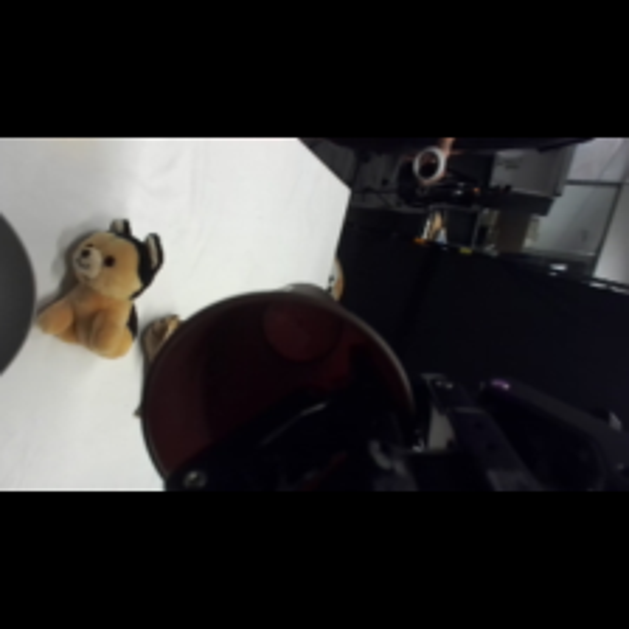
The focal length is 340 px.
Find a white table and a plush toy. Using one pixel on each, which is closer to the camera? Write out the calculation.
White table: at (240, 212), depth ≈ 50.9 cm
Plush toy: at (102, 296), depth ≈ 30.9 cm
Depths: 30.9 < 50.9
Closer to the camera: plush toy
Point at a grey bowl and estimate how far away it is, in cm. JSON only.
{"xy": [12, 301], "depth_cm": 24.8}
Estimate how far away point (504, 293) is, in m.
2.004
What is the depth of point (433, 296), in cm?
222.0
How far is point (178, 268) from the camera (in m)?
0.434
